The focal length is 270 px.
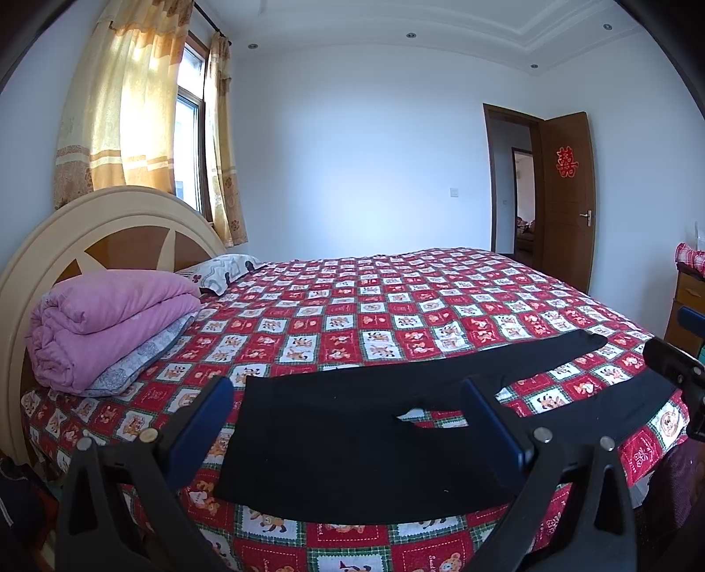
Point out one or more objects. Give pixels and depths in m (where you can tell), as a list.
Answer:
- wooden cabinet [687,303]
- rounded headboard [110,229]
- red patterned bedspread [396,308]: 0.784 m
- open door [568,198]
- folded pink quilt [110,312]
- pillow [220,268]: 1.063 m

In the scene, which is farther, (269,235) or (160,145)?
(269,235)

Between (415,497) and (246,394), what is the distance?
0.312 m

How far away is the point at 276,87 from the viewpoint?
184.3 cm

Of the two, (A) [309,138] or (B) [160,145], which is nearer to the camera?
(B) [160,145]

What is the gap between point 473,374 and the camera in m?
0.441

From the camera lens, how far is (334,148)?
2.075m

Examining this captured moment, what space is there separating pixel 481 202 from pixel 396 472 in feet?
8.465

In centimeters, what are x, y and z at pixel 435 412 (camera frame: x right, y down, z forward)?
(13.9, 17.1, 36.9)

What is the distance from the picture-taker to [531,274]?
96.3 centimetres

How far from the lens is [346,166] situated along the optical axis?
2.134 metres

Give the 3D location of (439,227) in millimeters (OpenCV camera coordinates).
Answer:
(878, -672, 2312)

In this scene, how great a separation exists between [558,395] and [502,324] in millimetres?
295

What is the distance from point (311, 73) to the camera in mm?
1801

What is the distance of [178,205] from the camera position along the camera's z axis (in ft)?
3.652

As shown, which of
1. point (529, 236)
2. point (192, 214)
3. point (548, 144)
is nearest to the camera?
point (192, 214)

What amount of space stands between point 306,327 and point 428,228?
1.983m

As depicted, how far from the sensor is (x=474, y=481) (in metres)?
0.239
